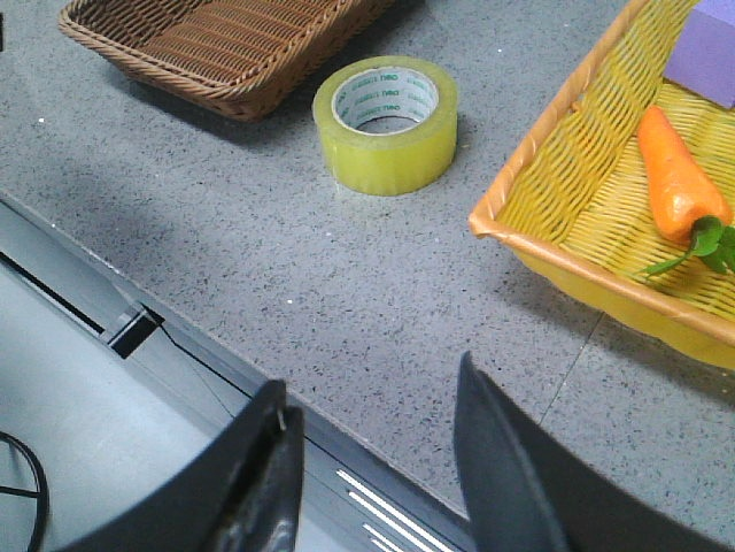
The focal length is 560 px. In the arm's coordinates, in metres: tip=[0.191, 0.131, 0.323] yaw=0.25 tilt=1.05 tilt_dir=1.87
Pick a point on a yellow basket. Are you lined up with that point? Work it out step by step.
Yellow basket: at (565, 201)
Where the gripper would land if it went straight down: below the picture
Gap right in the picture ≈ 0.112 m
Gap up in the picture ≈ 0.218 m
Picture right, in the arm's axes = (cos(yaw), sin(yaw)) = (cos(0.25), sin(0.25)) = (0.969, 0.247)
Picture up, in the arm's axes = (-sin(yaw), cos(yaw)) = (-0.247, 0.969)
Move = gap right * picture right + gap up * picture up = 0.112 * (0.969, 0.247) + 0.218 * (-0.247, 0.969) = (0.055, 0.239) m
Goal = tip + move = (0.191, 0.131) + (0.055, 0.239) = (0.246, 0.370) m
Length of the move = sqrt(0.055^2 + 0.239^2) = 0.245 m
Lined up (within 0.02 m)? 0.245 >= 0.02, so no
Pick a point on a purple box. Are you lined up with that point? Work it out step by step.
Purple box: at (703, 58)
Where the gripper would land if it went straight down: below the picture
Gap right in the picture ≈ 0.238 m
Gap up in the picture ≈ 0.340 m
Picture right, in the arm's axes = (cos(yaw), sin(yaw)) = (cos(0.25), sin(0.25)) = (0.969, 0.247)
Picture up, in the arm's axes = (-sin(yaw), cos(yaw)) = (-0.247, 0.969)
Move = gap right * picture right + gap up * picture up = 0.238 * (0.969, 0.247) + 0.340 * (-0.247, 0.969) = (0.147, 0.388) m
Goal = tip + move = (0.191, 0.131) + (0.147, 0.388) = (0.338, 0.519) m
Length of the move = sqrt(0.147^2 + 0.388^2) = 0.415 m
Lined up (within 0.02 m)? 0.415 >= 0.02, so no
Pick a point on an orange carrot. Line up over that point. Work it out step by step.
Orange carrot: at (682, 194)
Where the gripper would land if it went straight down: below the picture
Gap right in the picture ≈ 0.173 m
Gap up in the picture ≈ 0.198 m
Picture right, in the arm's axes = (cos(yaw), sin(yaw)) = (cos(0.25), sin(0.25)) = (0.969, 0.247)
Picture up, in the arm's axes = (-sin(yaw), cos(yaw)) = (-0.247, 0.969)
Move = gap right * picture right + gap up * picture up = 0.173 * (0.969, 0.247) + 0.198 * (-0.247, 0.969) = (0.119, 0.235) m
Goal = tip + move = (0.191, 0.131) + (0.119, 0.235) = (0.310, 0.366) m
Length of the move = sqrt(0.119^2 + 0.235^2) = 0.263 m
Lined up before moving (within 0.02 m)? 0.263 >= 0.02, so no
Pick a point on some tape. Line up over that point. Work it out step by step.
Tape: at (388, 163)
Where the gripper would land if it went straight down: below the picture
Gap right in the picture ≈ -0.002 m
Gap up in the picture ≈ 0.268 m
Picture right, in the arm's axes = (cos(yaw), sin(yaw)) = (cos(0.25), sin(0.25)) = (0.969, 0.247)
Picture up, in the arm's axes = (-sin(yaw), cos(yaw)) = (-0.247, 0.969)
Move = gap right * picture right + gap up * picture up = -0.002 * (0.969, 0.247) + 0.268 * (-0.247, 0.969) = (-0.068, 0.259) m
Goal = tip + move = (0.191, 0.131) + (-0.068, 0.259) = (0.123, 0.390) m
Length of the move = sqrt((-0.068)^2 + 0.259^2) = 0.268 m
Lined up before moving (within 0.02 m)? 0.268 >= 0.02, so no
